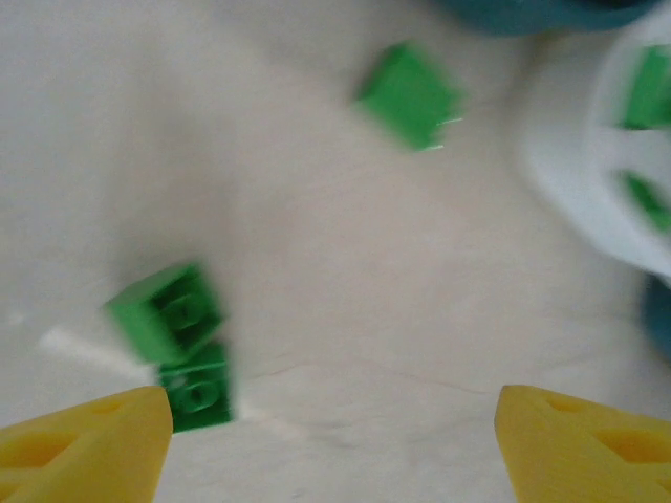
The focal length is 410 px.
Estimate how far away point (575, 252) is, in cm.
25.6
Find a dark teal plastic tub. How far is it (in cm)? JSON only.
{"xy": [509, 18], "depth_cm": 15.1}
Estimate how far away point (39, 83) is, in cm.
15.5
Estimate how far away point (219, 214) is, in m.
0.187
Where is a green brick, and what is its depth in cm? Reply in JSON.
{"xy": [196, 385], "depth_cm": 18.1}
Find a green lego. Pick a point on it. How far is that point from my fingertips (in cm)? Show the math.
Where the fingertips would meet: at (333, 408), depth ≈ 9.3 cm
Green lego: at (166, 313), depth ≈ 16.8 cm
Ahead = object depth − fingertip depth = 16.8 − 9.3 = 7.5 cm
Right of the fingertips ≈ -6.8 cm
Down from the fingertips ≈ -1.0 cm
Distance = √(ahead² + right² + down²) = √(7.5² + (-6.8)² + (-1.0)²) = 10.2 cm
